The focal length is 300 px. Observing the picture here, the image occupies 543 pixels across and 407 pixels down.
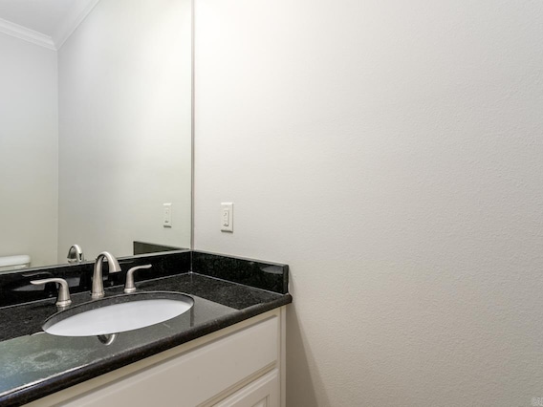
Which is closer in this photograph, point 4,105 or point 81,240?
point 4,105

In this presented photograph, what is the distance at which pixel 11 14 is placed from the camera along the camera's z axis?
3.11ft

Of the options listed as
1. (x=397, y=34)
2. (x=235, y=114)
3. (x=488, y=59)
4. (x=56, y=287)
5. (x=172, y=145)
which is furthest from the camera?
(x=172, y=145)

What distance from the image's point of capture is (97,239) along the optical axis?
1.16 meters

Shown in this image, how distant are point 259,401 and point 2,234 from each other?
944 millimetres

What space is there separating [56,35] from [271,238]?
1026mm

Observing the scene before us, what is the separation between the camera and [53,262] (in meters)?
1.01

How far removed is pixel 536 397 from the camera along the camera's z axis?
0.62m

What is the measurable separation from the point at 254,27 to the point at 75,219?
0.98m

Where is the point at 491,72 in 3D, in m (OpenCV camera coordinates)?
(0.49, -0.29, 0.67)

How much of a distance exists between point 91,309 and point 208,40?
3.75 feet

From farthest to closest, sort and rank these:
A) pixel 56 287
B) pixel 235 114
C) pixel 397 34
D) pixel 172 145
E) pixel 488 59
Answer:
pixel 172 145 → pixel 235 114 → pixel 56 287 → pixel 397 34 → pixel 488 59

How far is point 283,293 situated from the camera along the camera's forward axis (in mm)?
1010

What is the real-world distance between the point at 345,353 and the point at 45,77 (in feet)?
4.33

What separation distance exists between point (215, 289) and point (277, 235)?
30cm

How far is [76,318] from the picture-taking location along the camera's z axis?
898mm

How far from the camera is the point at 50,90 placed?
1.03 m

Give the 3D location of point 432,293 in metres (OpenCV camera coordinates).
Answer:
(0.40, 0.22, 0.74)

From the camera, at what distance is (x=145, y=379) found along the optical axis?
0.66m

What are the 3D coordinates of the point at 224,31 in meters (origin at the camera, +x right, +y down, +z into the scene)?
(-0.20, -0.72, 1.25)

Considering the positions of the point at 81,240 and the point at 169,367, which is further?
the point at 81,240

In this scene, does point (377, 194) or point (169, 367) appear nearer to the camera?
point (169, 367)

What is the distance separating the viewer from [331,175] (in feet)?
3.04
